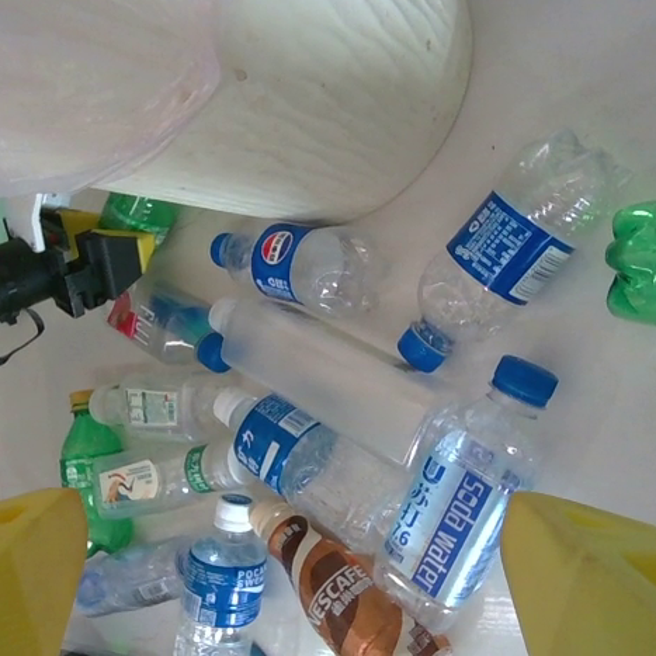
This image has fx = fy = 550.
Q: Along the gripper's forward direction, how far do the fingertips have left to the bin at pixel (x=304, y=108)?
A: About 0.213 m.
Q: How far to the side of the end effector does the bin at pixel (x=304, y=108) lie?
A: Right by 0.005 m.
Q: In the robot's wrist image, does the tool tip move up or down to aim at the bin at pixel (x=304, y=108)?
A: Up.
